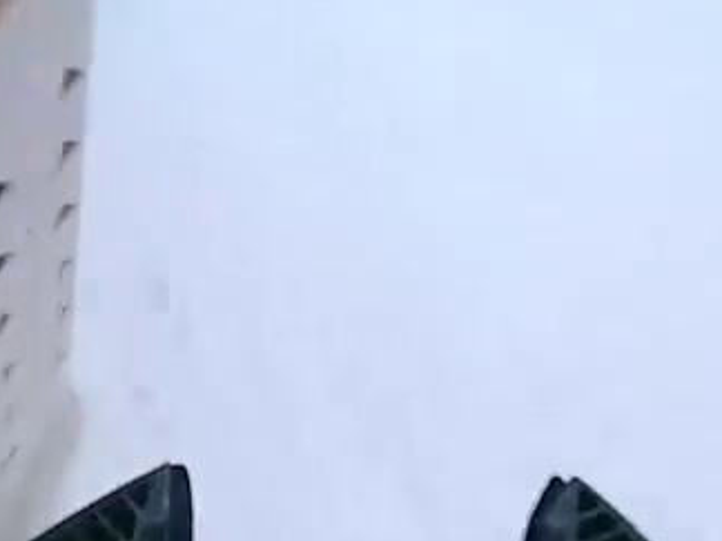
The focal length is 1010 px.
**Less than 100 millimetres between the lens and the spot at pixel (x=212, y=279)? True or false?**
False.

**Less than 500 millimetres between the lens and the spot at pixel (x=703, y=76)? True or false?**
True.

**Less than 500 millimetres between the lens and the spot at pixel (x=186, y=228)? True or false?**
True.

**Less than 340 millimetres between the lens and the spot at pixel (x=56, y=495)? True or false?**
True.

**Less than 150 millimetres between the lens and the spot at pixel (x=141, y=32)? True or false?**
False.

